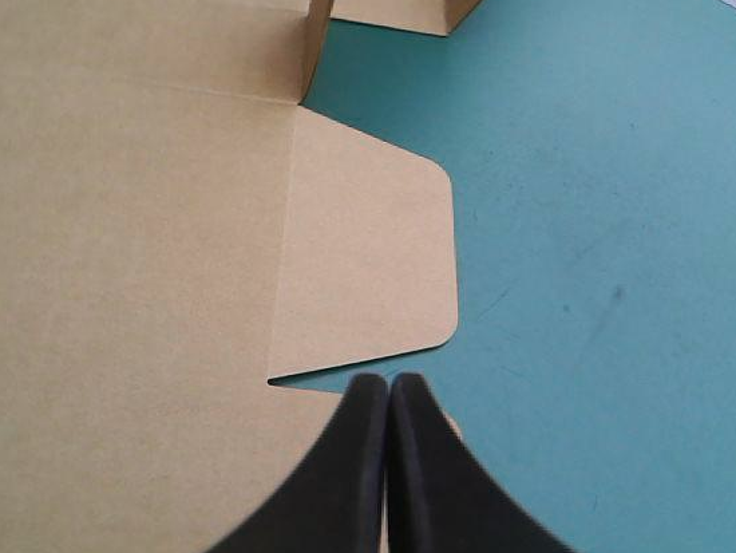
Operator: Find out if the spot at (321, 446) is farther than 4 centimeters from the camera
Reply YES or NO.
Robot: YES
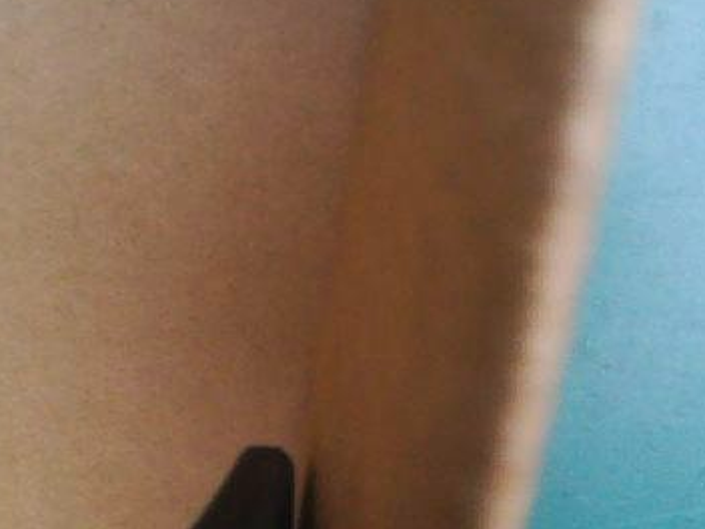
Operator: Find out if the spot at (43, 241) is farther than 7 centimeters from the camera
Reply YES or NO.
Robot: YES
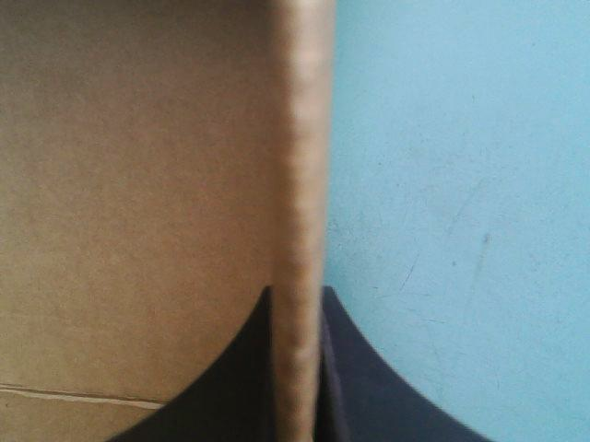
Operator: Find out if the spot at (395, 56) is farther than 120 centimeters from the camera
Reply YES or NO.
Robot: NO
